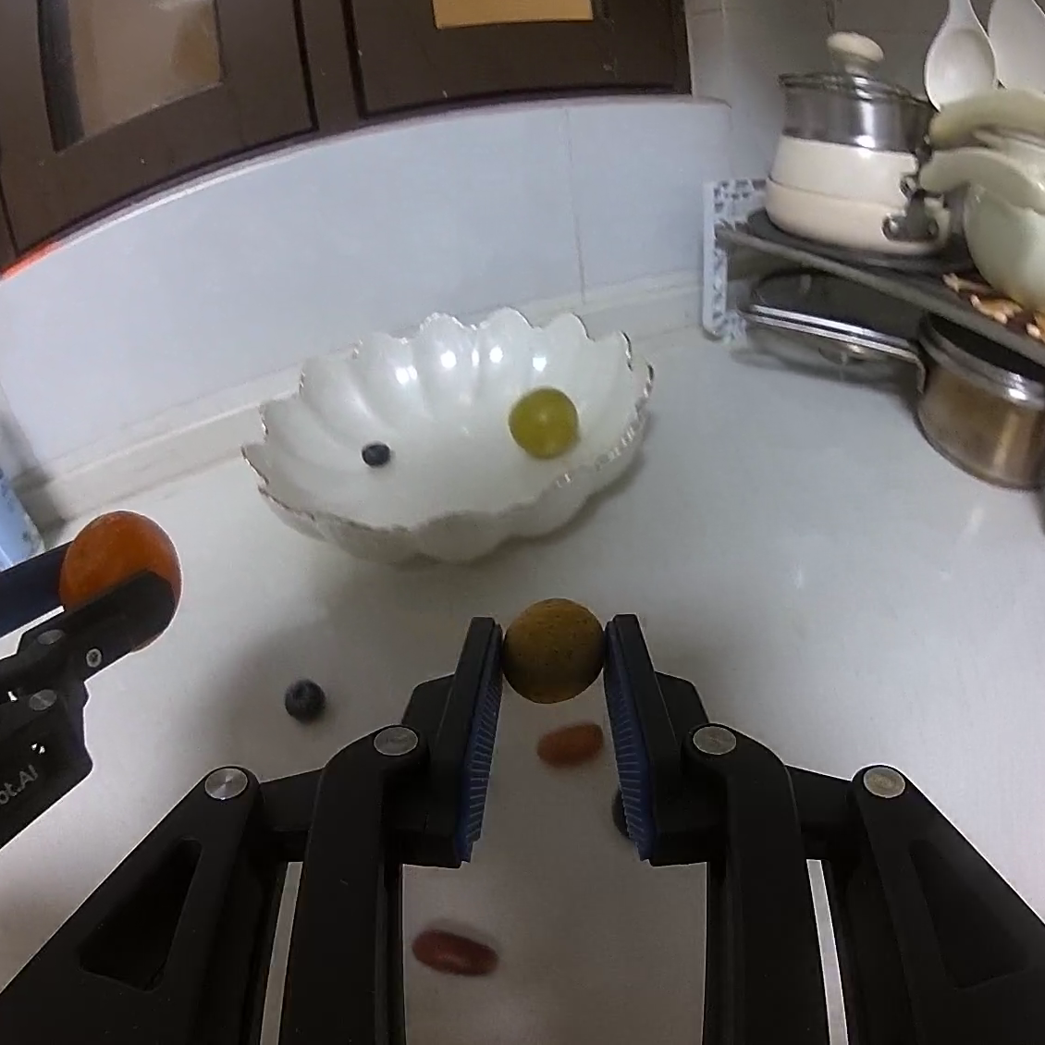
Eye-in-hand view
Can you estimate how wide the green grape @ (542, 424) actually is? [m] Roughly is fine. around 0.05m
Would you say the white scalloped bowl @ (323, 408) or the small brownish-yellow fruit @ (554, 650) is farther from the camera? the white scalloped bowl
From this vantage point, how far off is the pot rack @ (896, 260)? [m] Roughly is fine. around 0.36m
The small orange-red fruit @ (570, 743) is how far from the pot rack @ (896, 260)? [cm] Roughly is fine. around 41cm
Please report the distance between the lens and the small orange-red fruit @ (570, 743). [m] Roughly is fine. around 0.23m
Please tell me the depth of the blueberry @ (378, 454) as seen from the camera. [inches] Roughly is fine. around 16in
